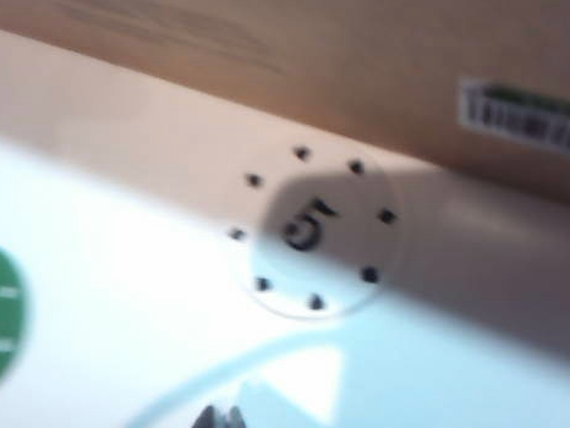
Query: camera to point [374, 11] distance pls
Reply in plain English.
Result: About 67 millimeters.
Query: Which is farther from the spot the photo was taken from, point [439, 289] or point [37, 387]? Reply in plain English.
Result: I think point [37, 387].
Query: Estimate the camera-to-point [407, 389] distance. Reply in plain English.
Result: Somewhere near 108 millimeters.
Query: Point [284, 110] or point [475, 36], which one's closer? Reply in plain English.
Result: Point [475, 36].
